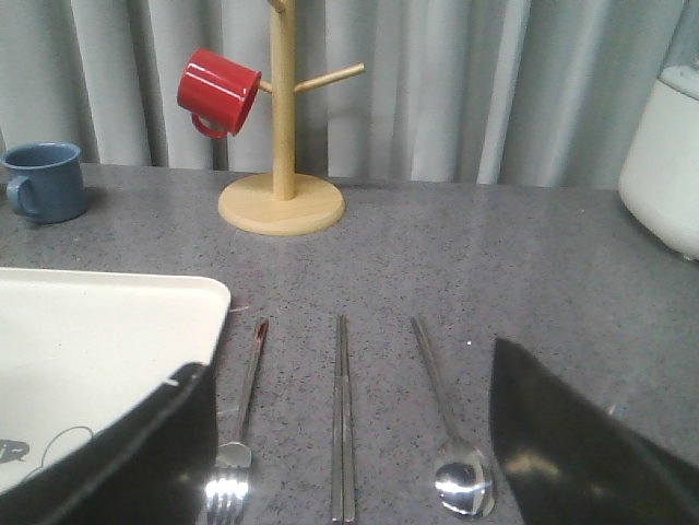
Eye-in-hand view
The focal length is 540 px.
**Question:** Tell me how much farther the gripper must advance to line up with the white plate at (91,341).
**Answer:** 26.8 centimetres

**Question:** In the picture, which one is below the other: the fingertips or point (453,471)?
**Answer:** point (453,471)

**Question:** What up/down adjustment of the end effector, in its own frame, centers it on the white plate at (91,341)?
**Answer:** 14.2 centimetres down

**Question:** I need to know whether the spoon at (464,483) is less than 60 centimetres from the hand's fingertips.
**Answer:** yes

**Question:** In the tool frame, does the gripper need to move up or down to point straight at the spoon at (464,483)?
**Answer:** down

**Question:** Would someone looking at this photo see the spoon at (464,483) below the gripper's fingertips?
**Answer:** yes

